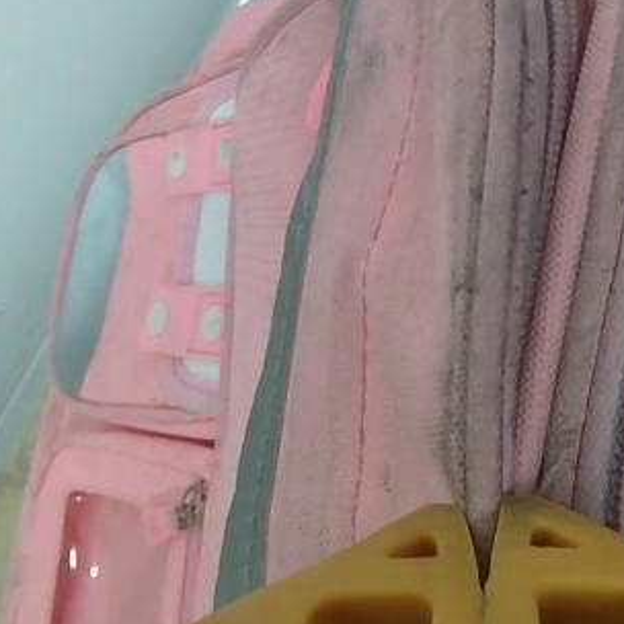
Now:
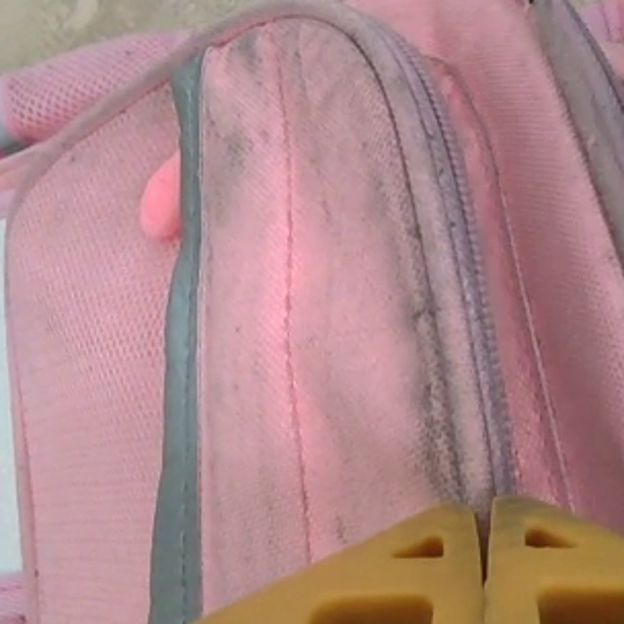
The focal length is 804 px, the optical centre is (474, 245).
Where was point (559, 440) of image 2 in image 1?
moved
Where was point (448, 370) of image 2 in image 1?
moved
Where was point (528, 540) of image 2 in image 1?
on the gripper
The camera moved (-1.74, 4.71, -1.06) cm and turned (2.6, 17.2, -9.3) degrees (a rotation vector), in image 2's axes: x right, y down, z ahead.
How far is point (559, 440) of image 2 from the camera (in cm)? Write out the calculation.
In image 1: it moved, so can't triangulate
Depth by eye ≈ 11.0 cm
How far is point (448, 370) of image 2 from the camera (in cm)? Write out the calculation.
In image 1: it moved, so can't triangulate
Depth by eye ≈ 10.1 cm
